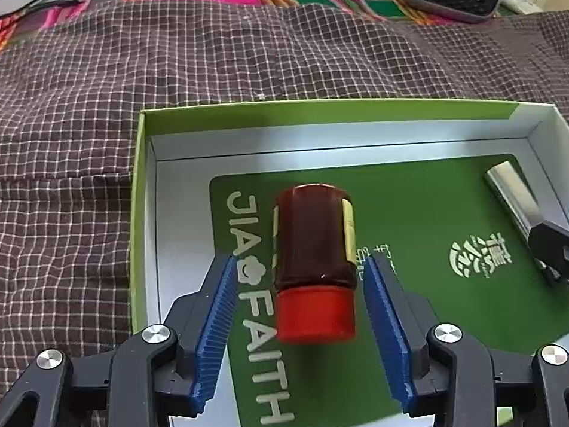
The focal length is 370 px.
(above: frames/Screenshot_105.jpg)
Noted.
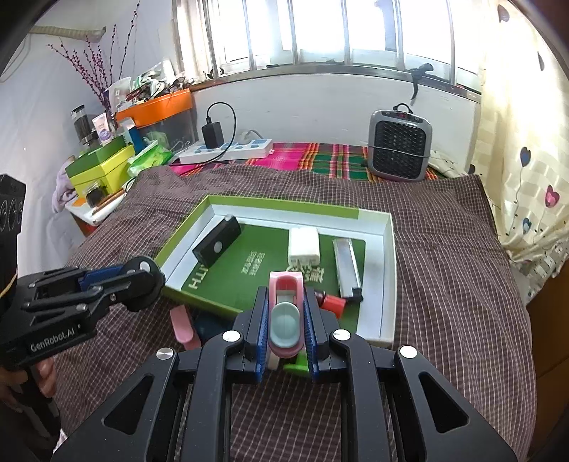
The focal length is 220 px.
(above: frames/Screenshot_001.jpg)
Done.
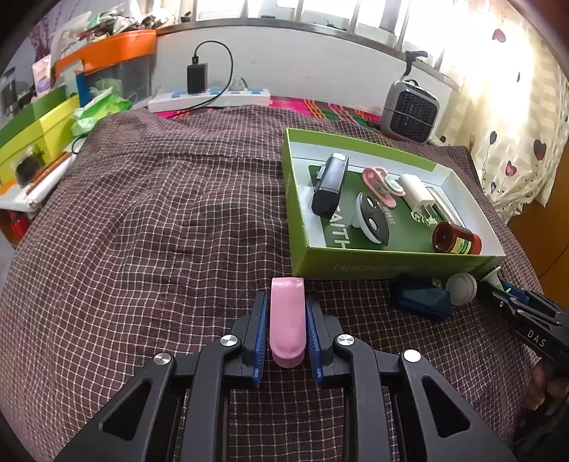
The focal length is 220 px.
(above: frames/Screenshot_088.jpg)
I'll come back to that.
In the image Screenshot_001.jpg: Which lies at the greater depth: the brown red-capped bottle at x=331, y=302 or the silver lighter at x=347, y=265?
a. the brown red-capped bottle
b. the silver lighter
b
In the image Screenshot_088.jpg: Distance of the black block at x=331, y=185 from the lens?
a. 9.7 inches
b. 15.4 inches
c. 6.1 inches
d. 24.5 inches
c
